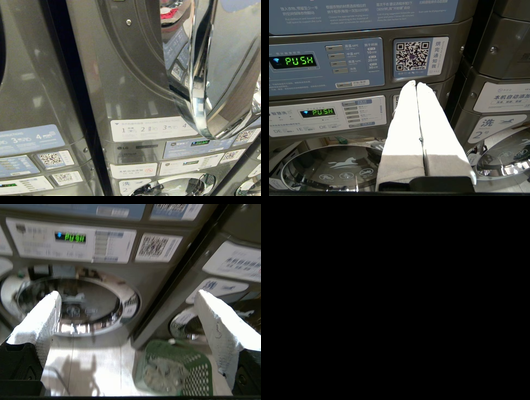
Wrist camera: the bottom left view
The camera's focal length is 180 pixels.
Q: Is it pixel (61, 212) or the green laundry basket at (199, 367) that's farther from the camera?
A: the green laundry basket at (199, 367)
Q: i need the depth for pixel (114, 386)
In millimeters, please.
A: approx. 1133 mm
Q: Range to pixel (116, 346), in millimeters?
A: approx. 1238 mm
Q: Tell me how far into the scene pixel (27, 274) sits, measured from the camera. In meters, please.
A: approx. 0.507 m
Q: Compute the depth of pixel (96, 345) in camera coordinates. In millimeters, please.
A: approx. 1153 mm
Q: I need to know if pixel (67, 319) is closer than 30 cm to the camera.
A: nope
